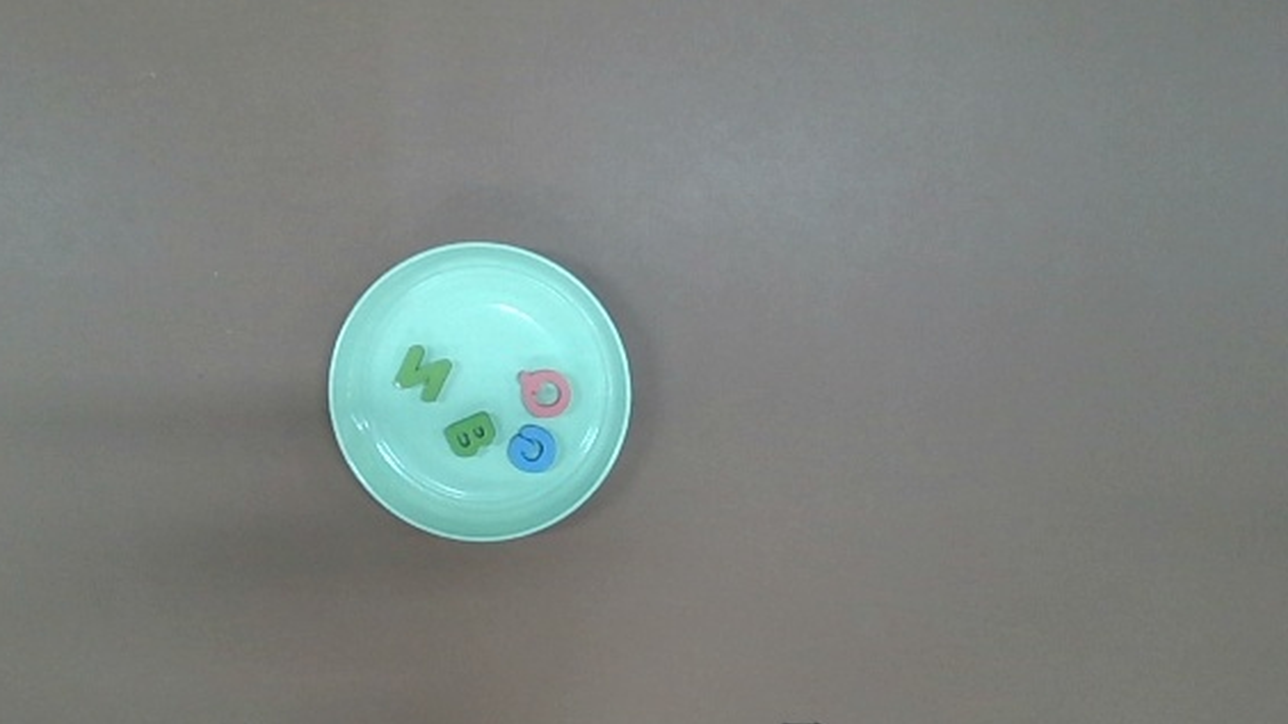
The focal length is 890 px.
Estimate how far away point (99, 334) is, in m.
0.600
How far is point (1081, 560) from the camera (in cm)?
62.2
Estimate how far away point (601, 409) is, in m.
0.596
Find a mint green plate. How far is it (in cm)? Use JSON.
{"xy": [478, 366], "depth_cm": 59.9}
